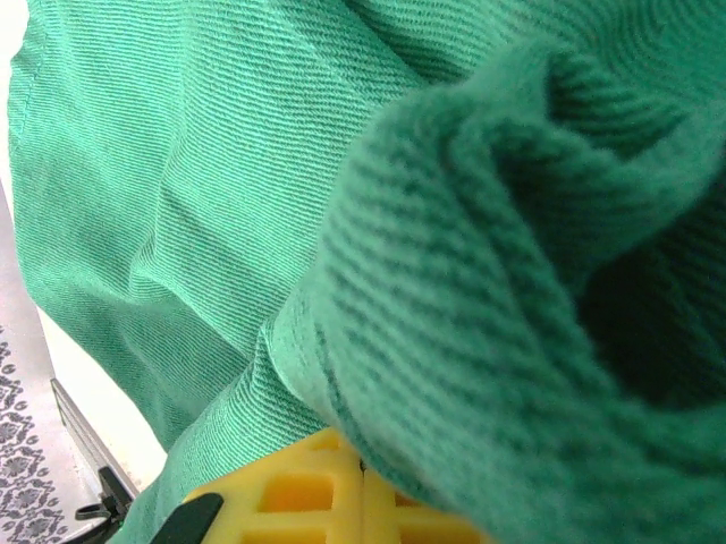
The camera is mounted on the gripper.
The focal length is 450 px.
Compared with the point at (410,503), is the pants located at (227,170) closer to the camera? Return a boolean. False
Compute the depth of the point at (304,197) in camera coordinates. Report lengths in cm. 11.4
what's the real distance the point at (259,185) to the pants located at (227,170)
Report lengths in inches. 0.5
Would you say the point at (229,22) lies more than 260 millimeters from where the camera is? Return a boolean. False
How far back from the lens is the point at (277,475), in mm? 74
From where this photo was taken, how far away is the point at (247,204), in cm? 12.8
